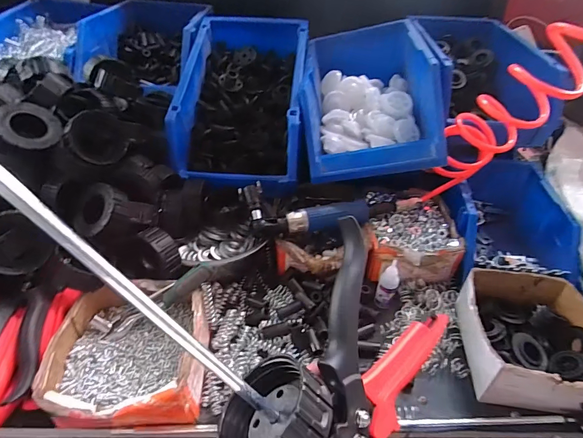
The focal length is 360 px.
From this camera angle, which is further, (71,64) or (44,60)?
(71,64)

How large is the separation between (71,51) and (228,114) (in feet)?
0.939

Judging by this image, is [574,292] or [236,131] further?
[236,131]

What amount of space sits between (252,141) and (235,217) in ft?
0.476

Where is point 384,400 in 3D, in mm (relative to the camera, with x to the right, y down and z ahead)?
(70, 135, 267)

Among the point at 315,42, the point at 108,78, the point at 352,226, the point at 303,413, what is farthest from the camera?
the point at 315,42

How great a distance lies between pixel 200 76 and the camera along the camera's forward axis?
0.640m

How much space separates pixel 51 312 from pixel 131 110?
34.3 centimetres

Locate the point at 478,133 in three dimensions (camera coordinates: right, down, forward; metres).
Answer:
(0.285, -0.130, 0.546)

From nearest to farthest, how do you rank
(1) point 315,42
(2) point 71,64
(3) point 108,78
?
(3) point 108,78
(2) point 71,64
(1) point 315,42

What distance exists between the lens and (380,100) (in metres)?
0.619

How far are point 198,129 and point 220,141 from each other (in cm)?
4.0

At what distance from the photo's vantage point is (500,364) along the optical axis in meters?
0.373

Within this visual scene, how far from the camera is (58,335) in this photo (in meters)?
0.378

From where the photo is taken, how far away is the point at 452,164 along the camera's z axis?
565 millimetres

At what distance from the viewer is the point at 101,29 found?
685 millimetres

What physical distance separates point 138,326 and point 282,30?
1.912 feet

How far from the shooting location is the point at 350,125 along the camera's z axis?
0.621 metres

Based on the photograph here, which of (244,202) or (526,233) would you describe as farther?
(526,233)

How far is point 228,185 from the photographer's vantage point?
0.559 meters

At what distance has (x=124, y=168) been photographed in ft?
1.545

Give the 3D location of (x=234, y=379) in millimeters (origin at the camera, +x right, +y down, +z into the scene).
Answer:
(-33, 92, 206)

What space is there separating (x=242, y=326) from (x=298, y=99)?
0.337 meters
